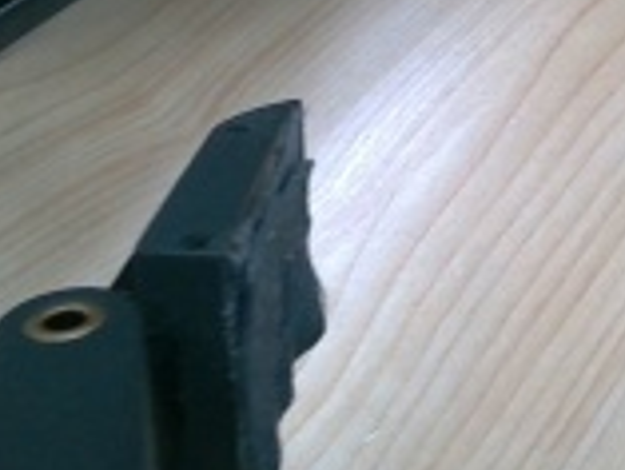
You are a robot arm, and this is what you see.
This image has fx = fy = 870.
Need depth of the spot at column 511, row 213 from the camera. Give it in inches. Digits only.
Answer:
9.2
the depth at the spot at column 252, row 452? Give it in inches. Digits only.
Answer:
3.4
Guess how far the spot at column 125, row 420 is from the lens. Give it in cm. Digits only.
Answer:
6.5
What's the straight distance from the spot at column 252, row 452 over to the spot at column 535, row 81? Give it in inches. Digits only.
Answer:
7.6
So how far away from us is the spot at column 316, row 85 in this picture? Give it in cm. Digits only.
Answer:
23.8
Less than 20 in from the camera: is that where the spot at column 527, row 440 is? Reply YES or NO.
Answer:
YES
